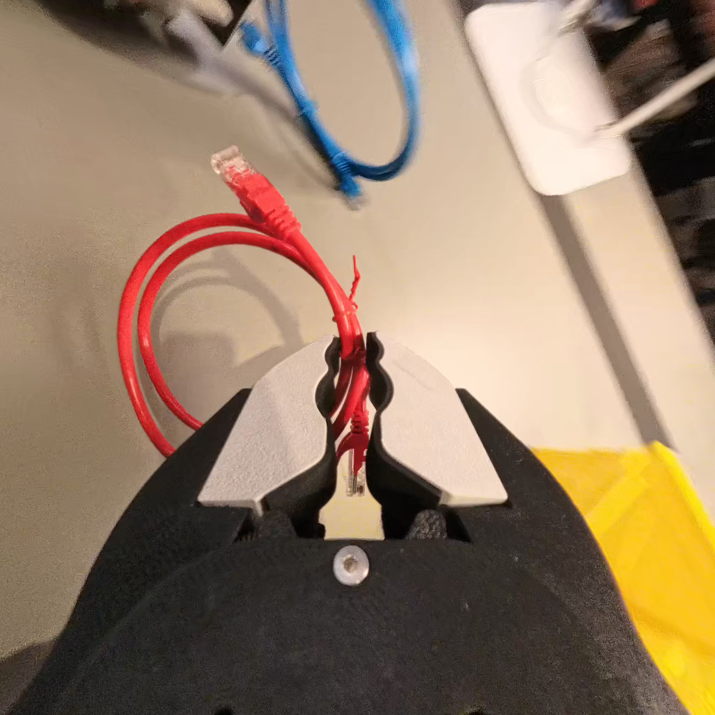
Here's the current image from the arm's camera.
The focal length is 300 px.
**What's the camera's distance to the spot at [151, 251]?**
Close to 14.9 cm.

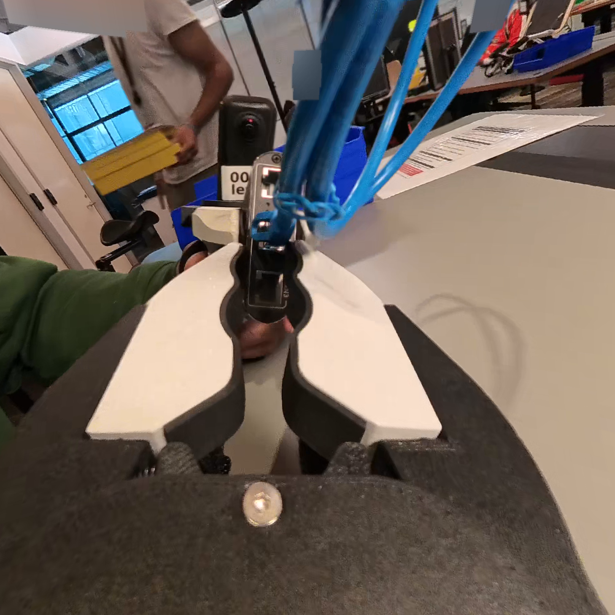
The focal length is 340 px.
**What's the camera's distance to the spot at [34, 188]?**
Close to 259.8 cm.

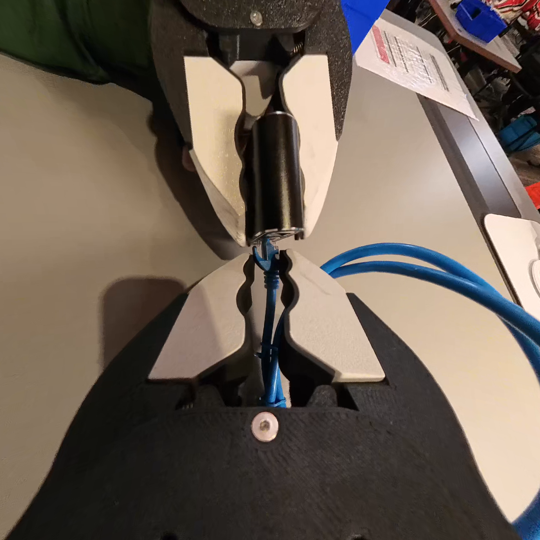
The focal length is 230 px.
**What's the camera's distance to the spot at [444, 273]?**
Close to 9.0 cm.

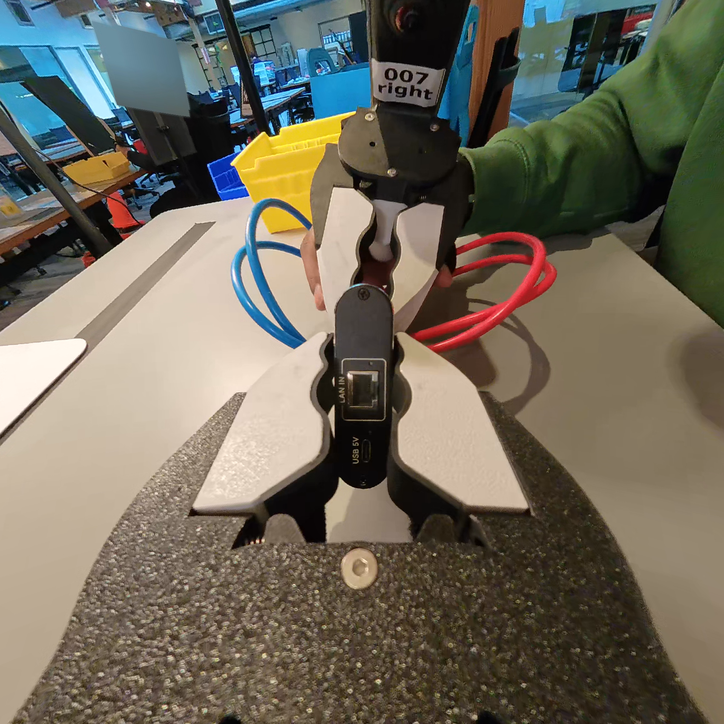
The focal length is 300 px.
**What's the camera's distance to the spot at [422, 16]?**
Close to 13.1 cm.

